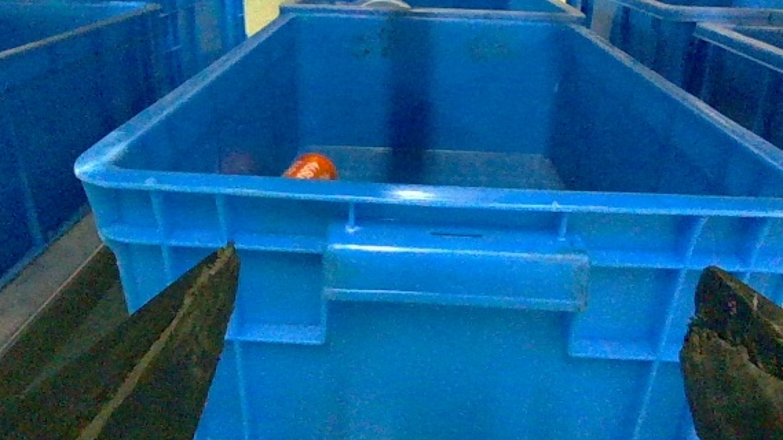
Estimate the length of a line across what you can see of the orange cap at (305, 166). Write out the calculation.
Actual span ≈ 4.3 cm
Edge pixels: (289, 166), (335, 166)
Apparent span = 335 − 289 = 46 px
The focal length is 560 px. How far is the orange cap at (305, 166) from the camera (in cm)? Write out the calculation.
Depth = focal length × actual span ÷ apparent span = 560 × 4.3 ÷ 46 = 52.3 cm
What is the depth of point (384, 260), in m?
0.211
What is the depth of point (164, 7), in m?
0.716
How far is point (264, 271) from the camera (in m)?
0.229
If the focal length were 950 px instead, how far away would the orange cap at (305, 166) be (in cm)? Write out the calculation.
Depth = focal length × actual span ÷ apparent span = 950 × 4.3 ÷ 46 = 88.8 cm
